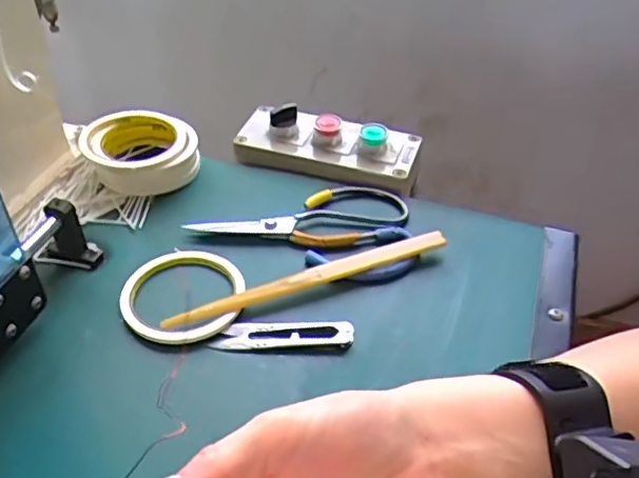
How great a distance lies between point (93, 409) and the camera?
0.430 metres

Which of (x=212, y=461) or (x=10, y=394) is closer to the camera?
(x=212, y=461)

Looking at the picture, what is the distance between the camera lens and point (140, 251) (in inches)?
20.27

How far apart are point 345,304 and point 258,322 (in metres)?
0.067

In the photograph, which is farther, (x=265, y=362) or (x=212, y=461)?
(x=265, y=362)

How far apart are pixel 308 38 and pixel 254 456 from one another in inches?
39.79

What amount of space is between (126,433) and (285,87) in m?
1.049

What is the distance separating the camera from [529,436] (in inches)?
10.00

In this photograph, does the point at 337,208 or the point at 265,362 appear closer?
the point at 265,362

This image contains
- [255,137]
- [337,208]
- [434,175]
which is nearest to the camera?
[337,208]

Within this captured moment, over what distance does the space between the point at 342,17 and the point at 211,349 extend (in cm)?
68.9

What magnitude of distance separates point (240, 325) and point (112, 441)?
0.116 metres

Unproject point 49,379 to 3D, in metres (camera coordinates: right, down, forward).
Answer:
(-0.191, 0.099, 0.441)

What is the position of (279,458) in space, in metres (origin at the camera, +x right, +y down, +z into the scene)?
(-0.014, 0.078, 0.220)

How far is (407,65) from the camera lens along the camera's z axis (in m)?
0.996

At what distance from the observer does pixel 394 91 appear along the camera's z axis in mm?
1146

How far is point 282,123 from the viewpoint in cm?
62.0

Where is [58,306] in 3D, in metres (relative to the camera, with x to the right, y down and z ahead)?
(-0.197, 0.051, 0.472)

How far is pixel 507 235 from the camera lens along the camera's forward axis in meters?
0.535

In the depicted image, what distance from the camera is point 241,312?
46.5 centimetres

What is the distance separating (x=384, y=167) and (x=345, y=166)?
0.037m

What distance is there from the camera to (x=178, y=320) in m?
0.453

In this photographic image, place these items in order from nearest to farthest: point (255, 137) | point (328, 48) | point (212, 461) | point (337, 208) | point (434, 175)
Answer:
point (212, 461), point (337, 208), point (255, 137), point (328, 48), point (434, 175)
